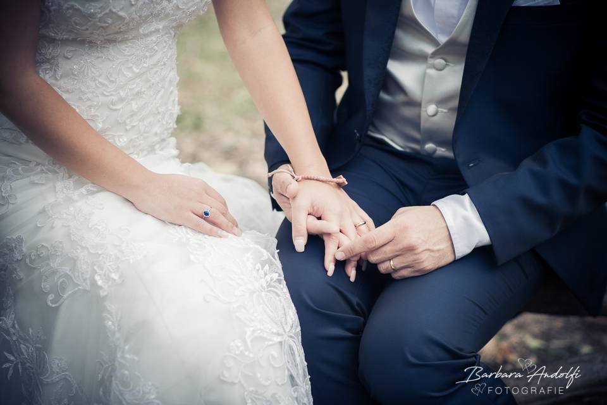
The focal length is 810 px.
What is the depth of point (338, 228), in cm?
106.5
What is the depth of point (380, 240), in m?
1.03
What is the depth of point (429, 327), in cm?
101.5
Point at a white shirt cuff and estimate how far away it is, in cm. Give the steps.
Position in the image: (463, 223)
Endpoints: (449, 195), (474, 247)
Size in the image = √((474 − 449)² + (247 − 195)²) = 58 px
Actual size ≈ 7.5 cm
Distance = focal length × actual size / size in the image = 810 × 7.5 / 58 = 104.7 cm
